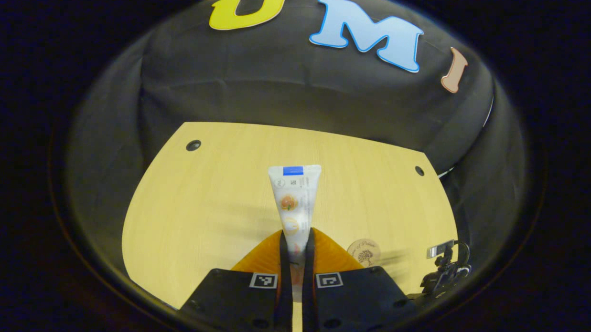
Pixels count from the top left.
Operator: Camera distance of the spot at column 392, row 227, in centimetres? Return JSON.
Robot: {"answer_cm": 35.9}
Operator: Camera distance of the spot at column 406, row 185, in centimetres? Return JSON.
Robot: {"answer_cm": 48.3}
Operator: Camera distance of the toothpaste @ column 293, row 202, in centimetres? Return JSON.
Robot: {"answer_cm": 11.8}
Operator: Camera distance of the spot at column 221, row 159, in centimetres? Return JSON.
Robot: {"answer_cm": 46.2}
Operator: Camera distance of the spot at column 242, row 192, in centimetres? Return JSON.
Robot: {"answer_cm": 39.2}
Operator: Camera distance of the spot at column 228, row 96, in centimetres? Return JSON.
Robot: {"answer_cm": 54.2}
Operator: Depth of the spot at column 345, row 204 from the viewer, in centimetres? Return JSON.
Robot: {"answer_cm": 40.5}
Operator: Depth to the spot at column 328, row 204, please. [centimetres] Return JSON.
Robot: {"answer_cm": 40.0}
